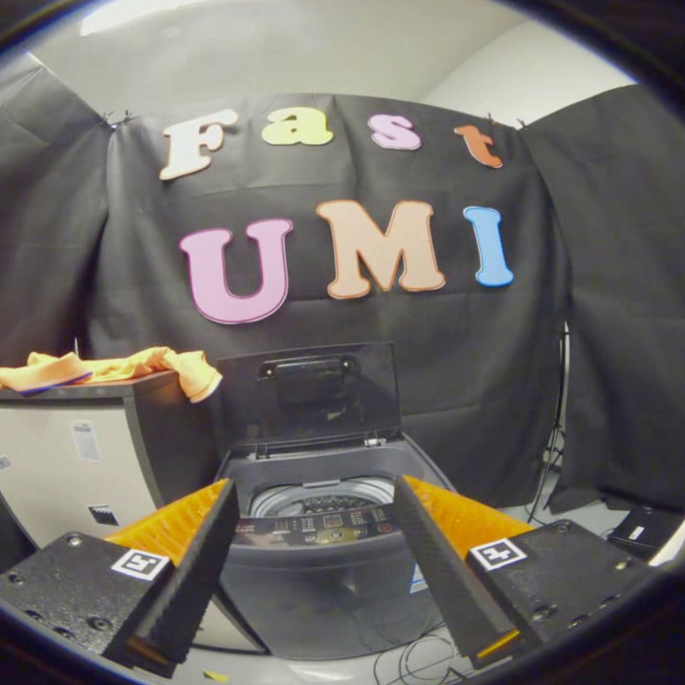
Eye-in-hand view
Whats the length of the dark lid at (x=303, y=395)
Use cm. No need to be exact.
35 centimetres
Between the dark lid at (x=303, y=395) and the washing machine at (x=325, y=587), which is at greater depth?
the dark lid
